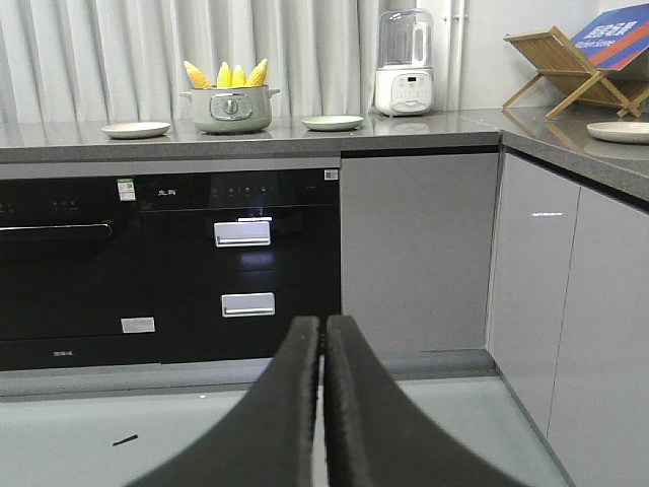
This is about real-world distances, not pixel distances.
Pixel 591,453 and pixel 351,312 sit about 0.75 m from each other.
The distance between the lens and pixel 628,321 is 0.89 m.
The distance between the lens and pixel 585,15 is 1.92 m.
